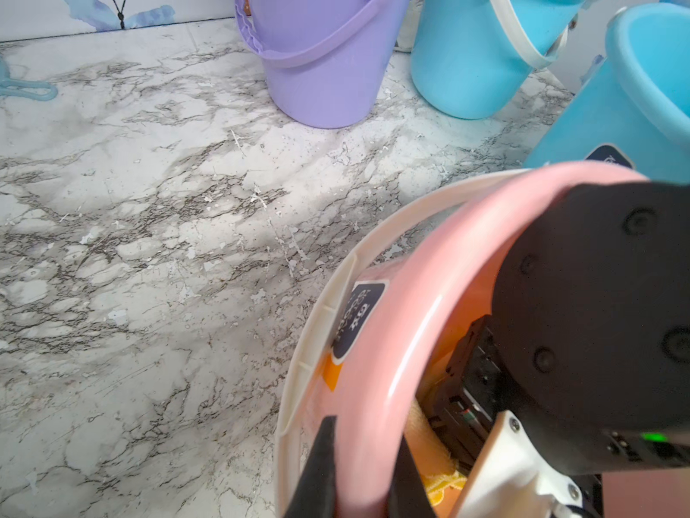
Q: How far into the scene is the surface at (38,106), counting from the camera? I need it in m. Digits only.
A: 0.359
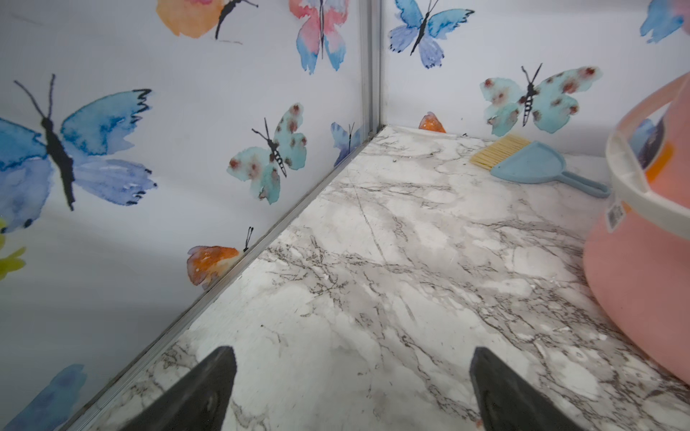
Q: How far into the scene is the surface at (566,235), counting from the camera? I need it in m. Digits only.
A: 0.259
